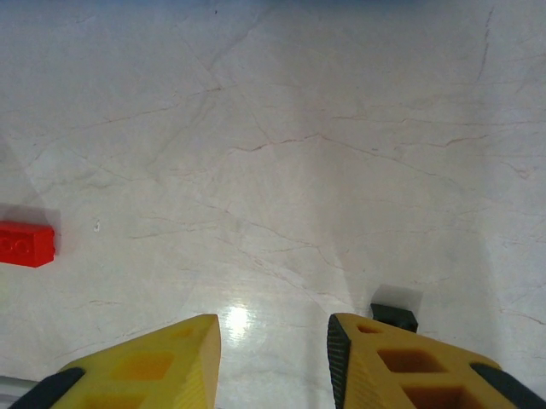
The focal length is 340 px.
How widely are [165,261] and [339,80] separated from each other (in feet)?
0.658

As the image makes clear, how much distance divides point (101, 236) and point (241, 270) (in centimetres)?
12.9

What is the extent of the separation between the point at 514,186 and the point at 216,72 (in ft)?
0.753

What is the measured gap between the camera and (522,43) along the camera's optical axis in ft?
0.714

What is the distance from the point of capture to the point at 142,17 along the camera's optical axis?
25.5 centimetres

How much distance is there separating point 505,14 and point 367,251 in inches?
7.18

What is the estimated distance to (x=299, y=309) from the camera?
10.76 inches

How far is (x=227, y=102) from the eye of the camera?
0.837 feet

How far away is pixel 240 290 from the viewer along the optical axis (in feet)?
0.915

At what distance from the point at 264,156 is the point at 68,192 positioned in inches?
6.94

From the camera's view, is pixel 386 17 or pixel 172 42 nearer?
pixel 386 17

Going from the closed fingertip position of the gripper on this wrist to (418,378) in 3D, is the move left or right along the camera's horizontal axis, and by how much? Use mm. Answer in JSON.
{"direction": "right", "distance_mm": 25}

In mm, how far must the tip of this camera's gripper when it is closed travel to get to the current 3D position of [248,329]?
204

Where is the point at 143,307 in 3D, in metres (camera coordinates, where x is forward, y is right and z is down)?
(0.297, -0.111, 0.090)

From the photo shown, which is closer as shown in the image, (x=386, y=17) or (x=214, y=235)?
(x=386, y=17)

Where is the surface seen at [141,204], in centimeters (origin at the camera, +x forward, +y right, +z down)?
(28.1, -10.7, -0.1)

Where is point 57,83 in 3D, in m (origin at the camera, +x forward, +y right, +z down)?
(0.276, -0.175, -0.102)

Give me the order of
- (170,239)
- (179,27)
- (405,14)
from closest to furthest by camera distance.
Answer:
(405,14), (179,27), (170,239)

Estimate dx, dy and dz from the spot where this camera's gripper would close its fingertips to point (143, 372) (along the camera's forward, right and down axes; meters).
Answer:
(-0.021, -0.028, 0.001)

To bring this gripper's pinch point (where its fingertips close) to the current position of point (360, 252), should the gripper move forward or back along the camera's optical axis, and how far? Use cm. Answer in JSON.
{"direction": "forward", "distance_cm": 16.5}

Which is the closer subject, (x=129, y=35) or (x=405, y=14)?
(x=405, y=14)

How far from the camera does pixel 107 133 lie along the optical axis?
0.903 feet

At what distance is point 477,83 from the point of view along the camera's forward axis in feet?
0.740

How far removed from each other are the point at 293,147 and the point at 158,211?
0.124 meters

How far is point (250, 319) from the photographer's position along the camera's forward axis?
0.282m

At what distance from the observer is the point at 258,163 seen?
259 millimetres

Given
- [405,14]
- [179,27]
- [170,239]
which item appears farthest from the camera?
[170,239]
